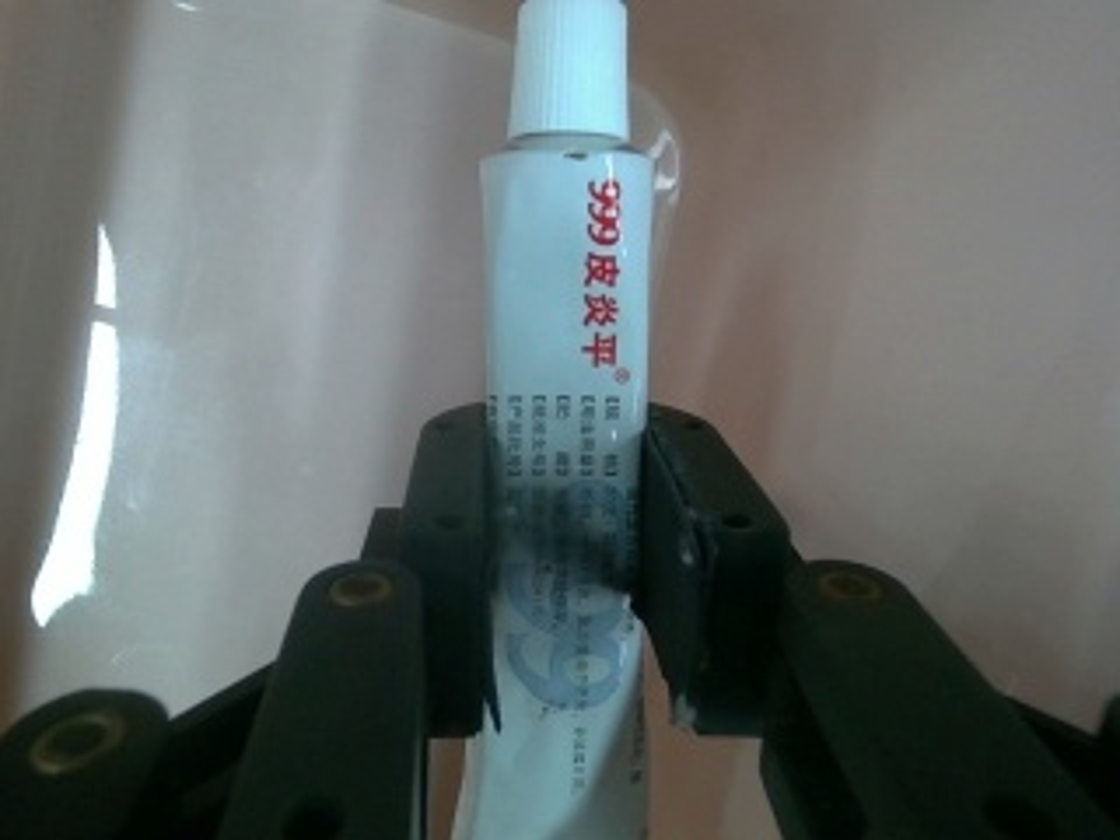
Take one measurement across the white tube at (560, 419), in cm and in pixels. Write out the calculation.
True span: about 1.9 cm
Edge pixels: (489, 419), (646, 421)
Span in the image = sqrt((646 - 489)^2 + (421 - 419)^2) = 157 px
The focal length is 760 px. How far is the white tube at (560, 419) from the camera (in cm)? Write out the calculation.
Distance from the camera = focal length * true span / span in the image = 760 * 1.9 / 157 = 9.2 cm
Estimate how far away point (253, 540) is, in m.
0.167
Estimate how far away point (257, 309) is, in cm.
16.2
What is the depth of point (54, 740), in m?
0.057
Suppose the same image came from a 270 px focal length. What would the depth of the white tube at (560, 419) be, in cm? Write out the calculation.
Distance from the camera = focal length * true span / span in the image = 270 * 1.9 / 157 = 3.3 cm
